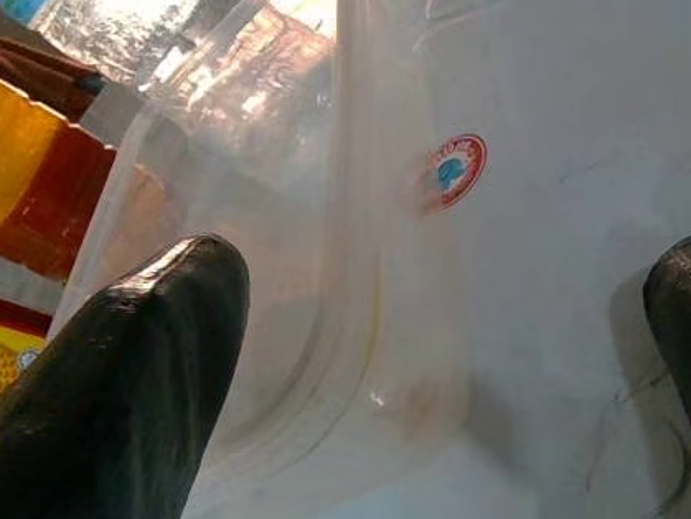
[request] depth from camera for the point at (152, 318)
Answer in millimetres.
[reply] 71 millimetres
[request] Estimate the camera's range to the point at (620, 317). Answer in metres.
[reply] 0.105 metres
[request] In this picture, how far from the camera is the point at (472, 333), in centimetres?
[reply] 12.5 centimetres
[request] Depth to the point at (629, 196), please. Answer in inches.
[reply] 4.5 inches
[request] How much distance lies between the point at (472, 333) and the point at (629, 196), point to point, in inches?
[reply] 1.5 inches
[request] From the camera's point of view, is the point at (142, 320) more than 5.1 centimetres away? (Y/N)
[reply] Y
